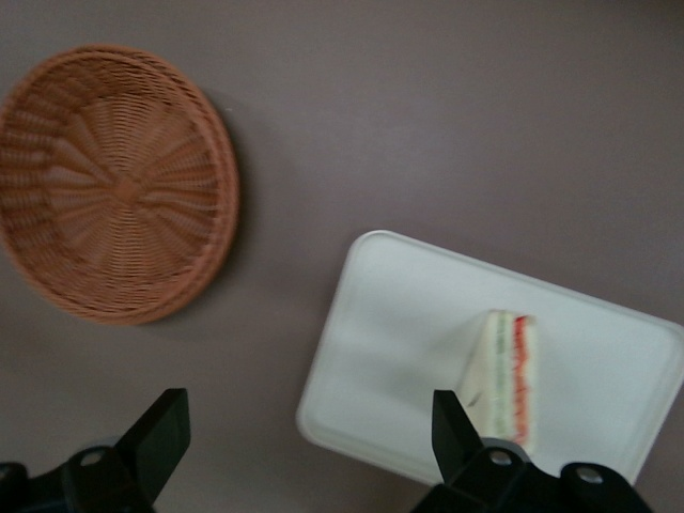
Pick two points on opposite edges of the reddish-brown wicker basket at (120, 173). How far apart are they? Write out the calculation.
Physical size ≈ 28.6 cm
Edges: (119, 47), (119, 323)
Size in pixels = 323 − 47 = 276 px
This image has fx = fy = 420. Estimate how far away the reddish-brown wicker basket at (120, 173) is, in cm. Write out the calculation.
Distance = focal length × physical size / size in pixels = 420 × 28.6 / 276 = 43.5 cm
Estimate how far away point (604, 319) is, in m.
0.447
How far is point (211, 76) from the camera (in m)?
0.464
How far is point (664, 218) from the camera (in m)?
0.428
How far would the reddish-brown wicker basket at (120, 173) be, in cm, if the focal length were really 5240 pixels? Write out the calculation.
Distance = focal length × physical size / size in pixels = 5240 × 28.6 / 276 = 543.0 cm
